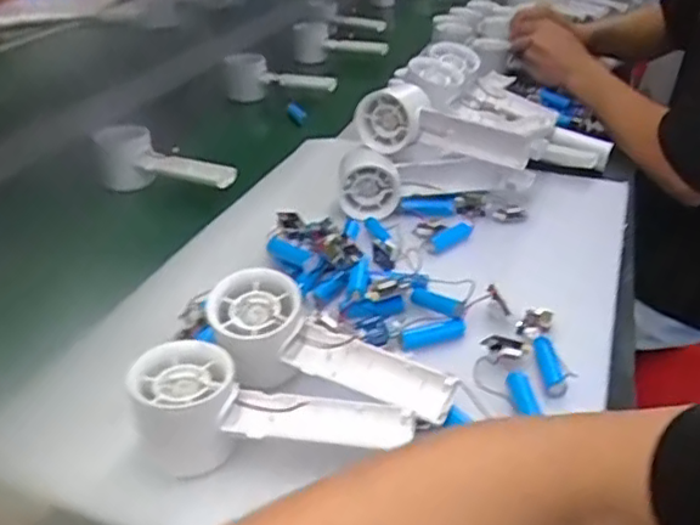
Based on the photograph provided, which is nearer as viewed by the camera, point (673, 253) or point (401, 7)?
point (673, 253)

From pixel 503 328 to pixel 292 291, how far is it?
174 mm

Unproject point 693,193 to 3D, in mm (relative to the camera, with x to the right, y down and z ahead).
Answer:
(382, -76, 800)

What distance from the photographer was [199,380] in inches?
16.08

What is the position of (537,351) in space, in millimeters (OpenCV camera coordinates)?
(127, 61, 488)

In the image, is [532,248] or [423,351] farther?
[532,248]

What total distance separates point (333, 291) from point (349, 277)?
0.017 metres

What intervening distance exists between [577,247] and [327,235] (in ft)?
0.992

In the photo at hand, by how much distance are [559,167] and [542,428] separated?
53.0cm

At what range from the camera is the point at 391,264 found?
59.1cm

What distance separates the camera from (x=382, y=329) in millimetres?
502

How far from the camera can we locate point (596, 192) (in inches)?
29.93

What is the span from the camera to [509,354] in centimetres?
48.4

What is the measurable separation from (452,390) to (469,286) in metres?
0.121

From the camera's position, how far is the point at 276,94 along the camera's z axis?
1015 millimetres

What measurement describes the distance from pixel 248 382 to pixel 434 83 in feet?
1.281

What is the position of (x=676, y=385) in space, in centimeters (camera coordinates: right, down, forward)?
(45.8, 17.3, 100.9)

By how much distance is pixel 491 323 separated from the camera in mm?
536

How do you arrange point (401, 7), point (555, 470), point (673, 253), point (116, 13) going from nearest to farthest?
point (555, 470) < point (673, 253) < point (116, 13) < point (401, 7)

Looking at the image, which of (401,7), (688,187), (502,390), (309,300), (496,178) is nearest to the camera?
(502,390)

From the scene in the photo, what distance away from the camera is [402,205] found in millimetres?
688

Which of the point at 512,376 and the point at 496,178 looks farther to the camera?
the point at 496,178

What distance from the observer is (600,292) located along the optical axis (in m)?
0.726
